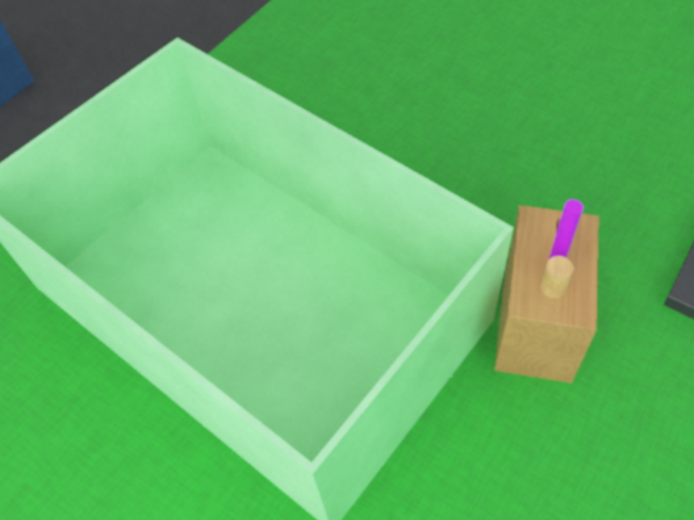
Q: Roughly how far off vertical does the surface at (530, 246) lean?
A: around 90°
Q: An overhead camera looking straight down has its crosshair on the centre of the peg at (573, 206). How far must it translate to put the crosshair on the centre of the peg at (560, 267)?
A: around 2.2cm
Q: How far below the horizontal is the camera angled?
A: around 56°
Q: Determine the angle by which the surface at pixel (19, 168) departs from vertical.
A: around 0°
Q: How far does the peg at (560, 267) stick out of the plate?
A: around 2.4cm
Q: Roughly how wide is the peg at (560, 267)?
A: around 1.6cm
